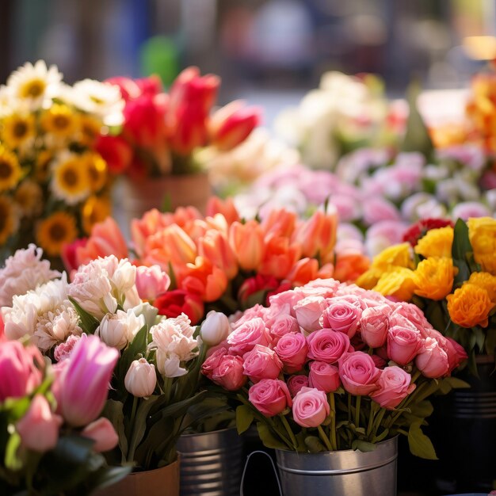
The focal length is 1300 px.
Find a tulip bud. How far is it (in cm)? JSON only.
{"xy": [39, 426], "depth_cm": 121.7}
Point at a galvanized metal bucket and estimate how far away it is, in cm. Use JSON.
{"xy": [339, 471], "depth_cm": 148.1}
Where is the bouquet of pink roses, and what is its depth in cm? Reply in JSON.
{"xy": [335, 369], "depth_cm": 147.1}
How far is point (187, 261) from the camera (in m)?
1.752
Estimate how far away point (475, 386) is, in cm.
166.2
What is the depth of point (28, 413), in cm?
121.8
